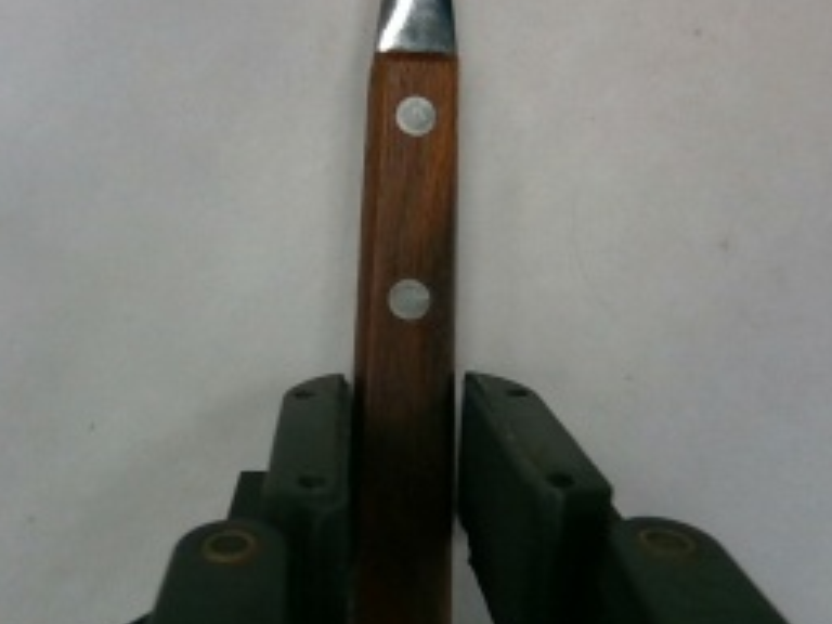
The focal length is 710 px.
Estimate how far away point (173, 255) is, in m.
0.111
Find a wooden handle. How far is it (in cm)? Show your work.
Location: (401, 391)
Opposite edges: (354, 387), (452, 390)
Apparent size = √((452 − 354)² + (390 − 387)²) = 98 px
True size ≈ 1.3 cm
Depth = focal length × true size ÷ apparent size = 710 × 1.3 ÷ 98 = 9.4 cm
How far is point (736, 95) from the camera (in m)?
0.111
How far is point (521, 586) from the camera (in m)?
0.074
